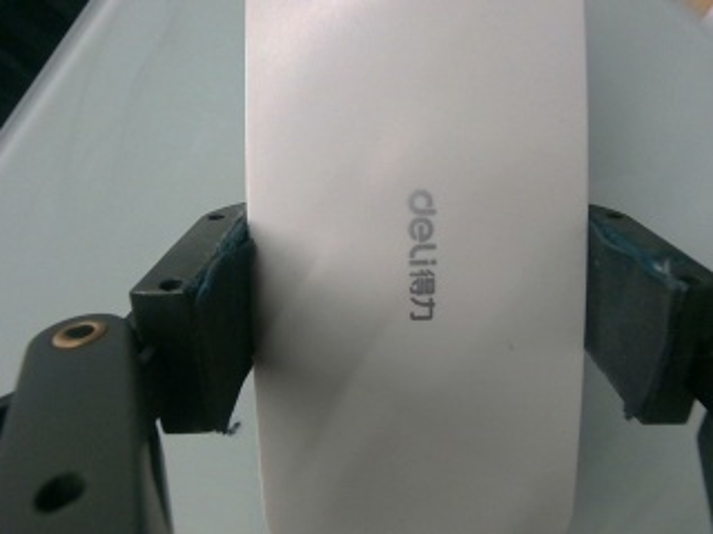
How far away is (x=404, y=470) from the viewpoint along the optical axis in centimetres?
10.1

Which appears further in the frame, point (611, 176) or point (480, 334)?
point (611, 176)

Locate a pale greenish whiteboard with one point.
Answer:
[92,167]

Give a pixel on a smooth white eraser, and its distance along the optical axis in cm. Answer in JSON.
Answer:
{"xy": [417, 268], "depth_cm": 9.7}

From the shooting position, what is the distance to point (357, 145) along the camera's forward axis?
9.6 centimetres

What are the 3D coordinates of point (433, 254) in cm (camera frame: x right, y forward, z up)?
(1.6, 9.7, 0.2)

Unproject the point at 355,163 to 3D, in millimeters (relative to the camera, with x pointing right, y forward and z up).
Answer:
(0, 97, 21)

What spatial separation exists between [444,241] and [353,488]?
0.182ft

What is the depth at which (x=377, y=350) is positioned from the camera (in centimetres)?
9.9

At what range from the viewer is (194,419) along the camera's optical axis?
0.268ft

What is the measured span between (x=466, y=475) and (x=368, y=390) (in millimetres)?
28

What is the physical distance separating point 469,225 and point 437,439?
45 millimetres

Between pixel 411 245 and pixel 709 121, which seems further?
pixel 709 121

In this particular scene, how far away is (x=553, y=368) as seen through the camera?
0.098 meters

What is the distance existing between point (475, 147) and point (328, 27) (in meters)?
0.038

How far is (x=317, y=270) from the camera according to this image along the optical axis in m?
0.098

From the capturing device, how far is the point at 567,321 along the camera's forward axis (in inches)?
3.80

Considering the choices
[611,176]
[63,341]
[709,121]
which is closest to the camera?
[63,341]

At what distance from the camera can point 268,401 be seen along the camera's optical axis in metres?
0.102
